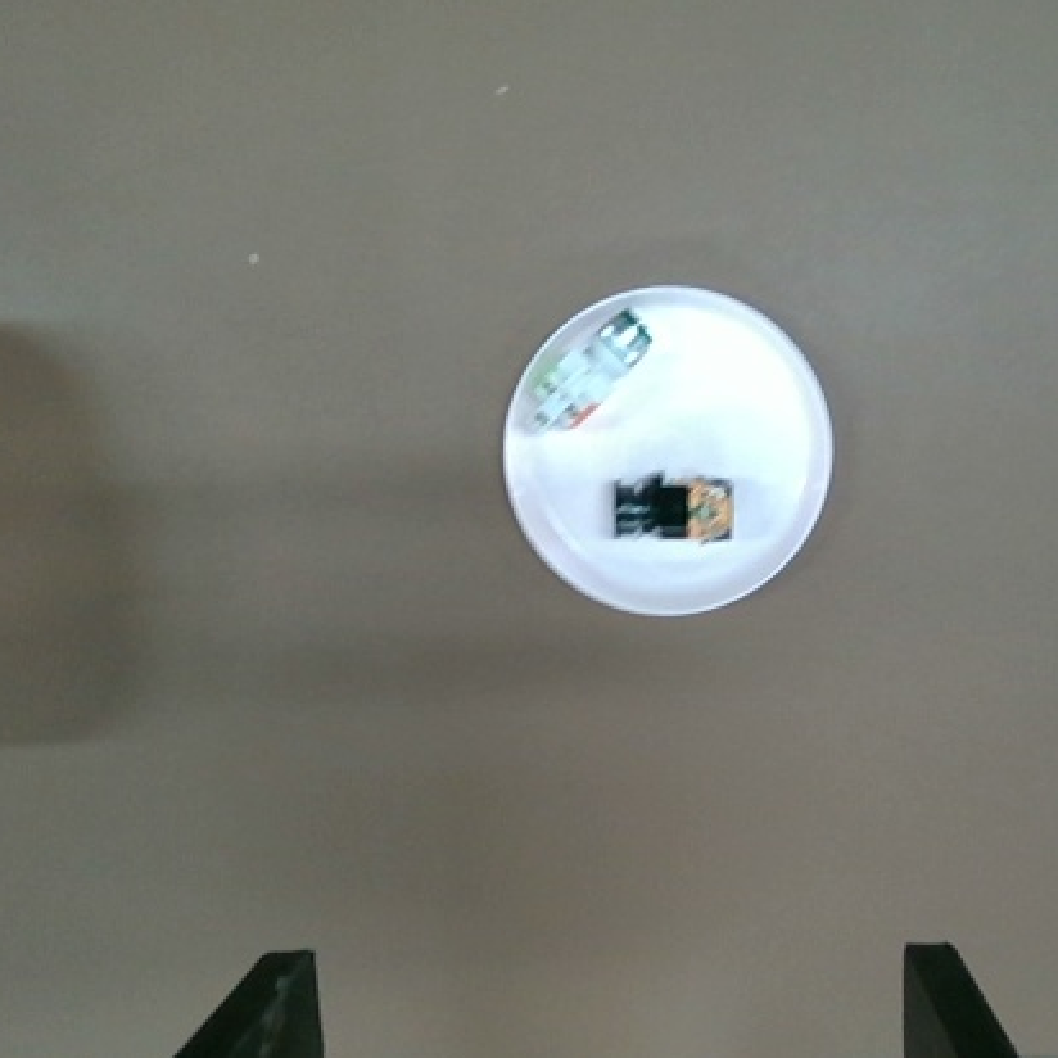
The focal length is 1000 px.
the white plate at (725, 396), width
185 millimeters
